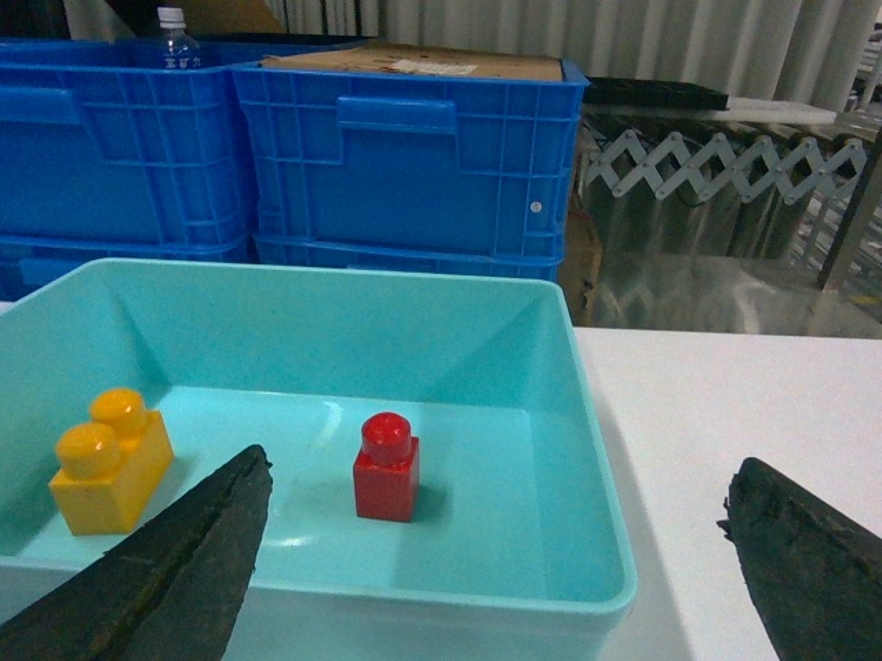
Which sits closer to the frame's left border: the yellow-orange two-stud brick at (110,460) or the red block at (387,468)? the yellow-orange two-stud brick
Looking from the camera, where would a wedge on the yellow-orange two-stud brick at (110,460) stop it from drifting sideways into the red block at (387,468), left or right? right
